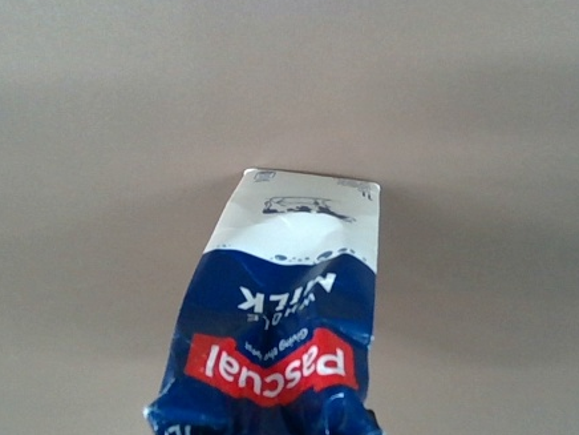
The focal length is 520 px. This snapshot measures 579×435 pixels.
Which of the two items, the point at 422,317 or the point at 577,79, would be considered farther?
the point at 422,317

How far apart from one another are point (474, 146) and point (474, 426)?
0.192 metres

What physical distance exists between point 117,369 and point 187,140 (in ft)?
0.562

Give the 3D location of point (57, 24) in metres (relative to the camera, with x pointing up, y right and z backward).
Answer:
(0.097, -0.117, -0.272)

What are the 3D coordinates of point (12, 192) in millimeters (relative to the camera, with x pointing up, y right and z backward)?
(15, -163, -310)

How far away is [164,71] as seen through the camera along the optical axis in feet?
0.897

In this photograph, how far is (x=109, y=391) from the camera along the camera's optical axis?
14.15 inches

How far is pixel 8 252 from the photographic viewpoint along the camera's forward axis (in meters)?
0.326

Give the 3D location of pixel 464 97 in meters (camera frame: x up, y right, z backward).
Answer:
(0.060, 0.088, -0.259)

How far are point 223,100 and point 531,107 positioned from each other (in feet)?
0.516

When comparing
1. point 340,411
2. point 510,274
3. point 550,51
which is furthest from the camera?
point 510,274

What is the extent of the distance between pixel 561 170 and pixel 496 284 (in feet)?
0.239

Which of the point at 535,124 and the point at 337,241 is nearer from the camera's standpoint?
the point at 337,241

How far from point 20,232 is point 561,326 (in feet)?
1.094

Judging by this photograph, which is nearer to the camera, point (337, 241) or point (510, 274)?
point (337, 241)

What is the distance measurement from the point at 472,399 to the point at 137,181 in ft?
0.822

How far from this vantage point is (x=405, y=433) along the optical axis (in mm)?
342

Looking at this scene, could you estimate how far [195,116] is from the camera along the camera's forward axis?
0.917ft

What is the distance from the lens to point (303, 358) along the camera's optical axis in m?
0.136

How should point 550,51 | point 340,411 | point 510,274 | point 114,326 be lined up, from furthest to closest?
point 114,326 → point 510,274 → point 550,51 → point 340,411

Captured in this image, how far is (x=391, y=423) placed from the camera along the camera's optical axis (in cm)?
34.1

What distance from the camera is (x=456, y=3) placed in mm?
244

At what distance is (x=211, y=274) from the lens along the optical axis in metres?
0.175
